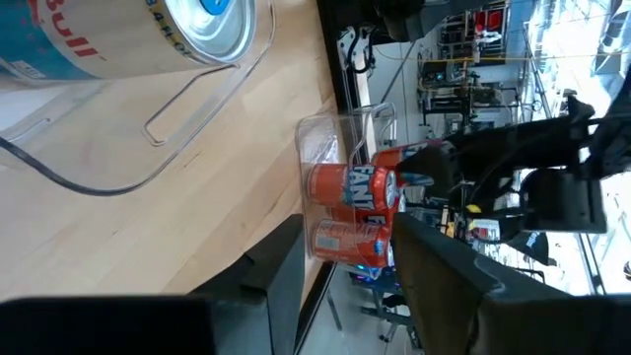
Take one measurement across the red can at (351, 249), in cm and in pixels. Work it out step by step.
Real size: about 5.9 cm
Edges: (350, 263), (354, 225)
Size in pixels = sqrt((354 - 350)^2 + (263 - 225)^2) = 38 px
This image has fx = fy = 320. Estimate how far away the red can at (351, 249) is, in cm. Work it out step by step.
Depth = focal length * real size / size in pixels = 320 * 5.9 / 38 = 49.7 cm
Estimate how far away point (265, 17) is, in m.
0.384
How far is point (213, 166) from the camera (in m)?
0.322
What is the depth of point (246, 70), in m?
0.358
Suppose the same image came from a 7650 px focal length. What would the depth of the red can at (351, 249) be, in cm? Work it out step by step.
Depth = focal length * real size / size in pixels = 7650 * 5.9 / 38 = 1187.8 cm
